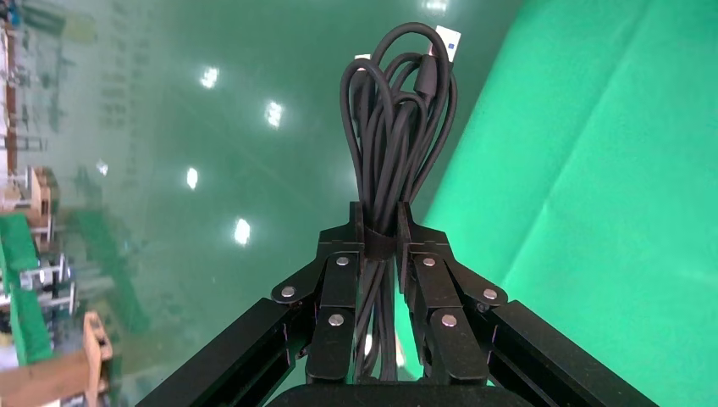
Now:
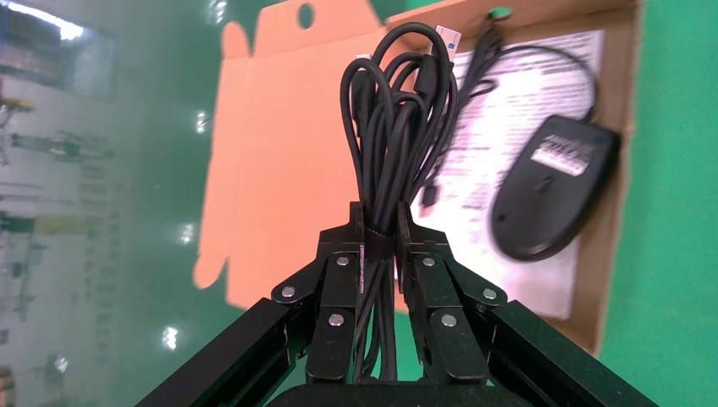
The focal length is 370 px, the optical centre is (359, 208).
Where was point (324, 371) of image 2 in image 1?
on the gripper
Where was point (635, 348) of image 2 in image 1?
out of view
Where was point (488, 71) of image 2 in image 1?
out of view
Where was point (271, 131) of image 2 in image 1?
out of view
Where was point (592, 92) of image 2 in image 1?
out of view
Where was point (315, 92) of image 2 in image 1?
out of view
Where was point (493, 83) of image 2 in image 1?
out of view
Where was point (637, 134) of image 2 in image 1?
out of view
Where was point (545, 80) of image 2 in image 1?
out of view
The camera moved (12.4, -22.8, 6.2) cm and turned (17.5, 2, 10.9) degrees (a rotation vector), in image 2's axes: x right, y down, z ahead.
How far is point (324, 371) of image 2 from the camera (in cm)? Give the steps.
Match in image 1: it moves with the camera, so can't triangulate
Depth ≈ 8.0 cm
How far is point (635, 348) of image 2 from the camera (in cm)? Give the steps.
Match in image 1: out of view, so can't triangulate
Depth ≈ 23.5 cm
